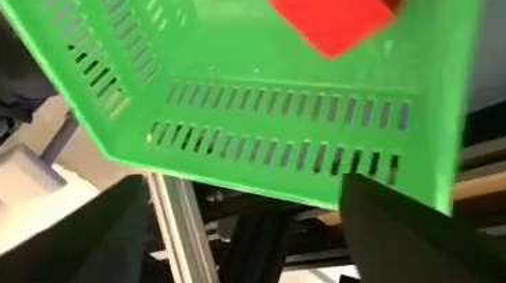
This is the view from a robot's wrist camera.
**Question:** How far is the green tray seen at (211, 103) in front of your fingers, counting only the direction they point, in mm? Roughly is fine. Reply in plain English.
**Answer:** I'd say 106 millimeters.

**Question:** how far is the green tray off the gripper centerline, left or right, in mm? Roughly is fine. Reply in plain English.
**Answer:** That's 5 millimeters left.

